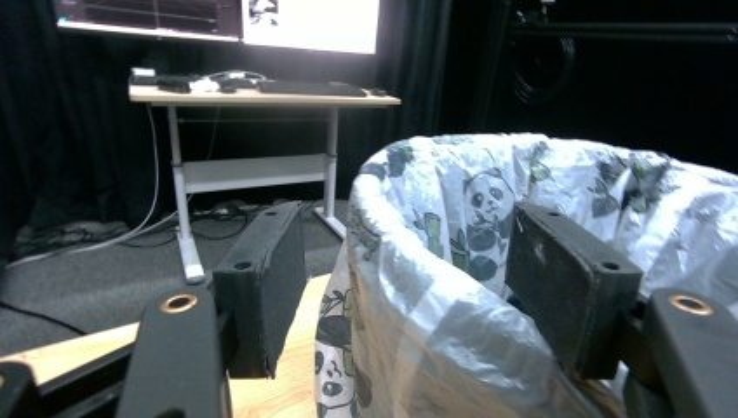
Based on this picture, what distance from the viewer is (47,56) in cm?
148.3

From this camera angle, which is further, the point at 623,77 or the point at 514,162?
the point at 623,77

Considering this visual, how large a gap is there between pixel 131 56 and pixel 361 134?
1182 millimetres

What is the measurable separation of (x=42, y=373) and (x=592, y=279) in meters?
0.491

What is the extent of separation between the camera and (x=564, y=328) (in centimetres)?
7.8

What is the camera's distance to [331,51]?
5.569 ft

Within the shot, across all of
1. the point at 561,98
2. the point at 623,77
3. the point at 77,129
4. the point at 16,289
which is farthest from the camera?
the point at 77,129

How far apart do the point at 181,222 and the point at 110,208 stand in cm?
39.6

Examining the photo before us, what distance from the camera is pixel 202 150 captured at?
182.5 cm

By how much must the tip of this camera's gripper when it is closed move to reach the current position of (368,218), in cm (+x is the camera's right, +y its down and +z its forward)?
(-1.0, -0.4, 3.3)

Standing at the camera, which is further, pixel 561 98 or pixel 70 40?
pixel 70 40

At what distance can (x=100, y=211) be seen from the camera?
1767 mm

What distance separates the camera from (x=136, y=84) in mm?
1278

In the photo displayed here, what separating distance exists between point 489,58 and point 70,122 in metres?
1.725

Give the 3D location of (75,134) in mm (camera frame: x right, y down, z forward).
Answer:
(-1264, -323, 1608)

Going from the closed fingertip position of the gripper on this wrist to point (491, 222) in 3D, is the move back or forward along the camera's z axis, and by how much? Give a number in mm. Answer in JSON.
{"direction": "forward", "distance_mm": 133}

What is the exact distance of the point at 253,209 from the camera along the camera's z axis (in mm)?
2096

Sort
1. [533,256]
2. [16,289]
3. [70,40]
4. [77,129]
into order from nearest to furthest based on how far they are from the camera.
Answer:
[533,256]
[16,289]
[70,40]
[77,129]

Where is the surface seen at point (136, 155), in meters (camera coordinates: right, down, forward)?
(-1.055, -0.246, 1.697)

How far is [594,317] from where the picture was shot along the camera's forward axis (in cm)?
7.0

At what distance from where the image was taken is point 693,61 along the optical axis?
915 mm

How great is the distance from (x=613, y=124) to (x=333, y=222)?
1324 mm

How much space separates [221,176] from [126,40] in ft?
2.128

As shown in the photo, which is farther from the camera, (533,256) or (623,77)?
(623,77)

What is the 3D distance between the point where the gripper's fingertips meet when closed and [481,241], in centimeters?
14.6

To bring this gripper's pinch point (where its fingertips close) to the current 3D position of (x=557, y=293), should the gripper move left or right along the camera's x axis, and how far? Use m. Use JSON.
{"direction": "right", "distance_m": 0.031}

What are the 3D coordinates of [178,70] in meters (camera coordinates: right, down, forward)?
(-0.831, -0.606, 1.629)
